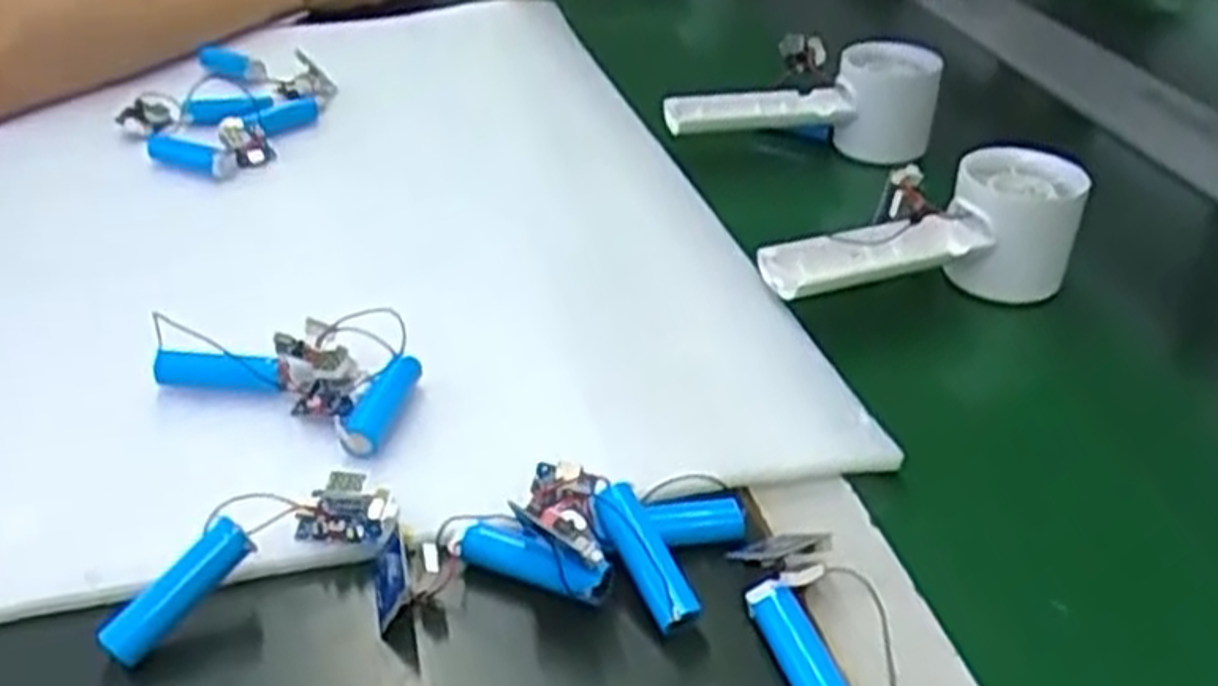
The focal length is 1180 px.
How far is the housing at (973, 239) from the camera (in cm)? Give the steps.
Edges: (757, 249), (1070, 256)
Physical size ≈ 14.4 cm
Size in pixels = √((1070 - 757)² + (256 - 249)²) = 313 px
Depth = focal length × physical size / size in pixels = 1180 × 14.4 / 313 = 54.3 cm
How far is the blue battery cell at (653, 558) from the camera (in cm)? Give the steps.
Edges: (601, 489), (684, 623)
Physical size ≈ 4.9 cm
Size in pixels = √((684 - 601)² + (623 - 489)²) = 158 px
Depth = focal length × physical size / size in pixels = 1180 × 4.9 / 158 = 36.6 cm
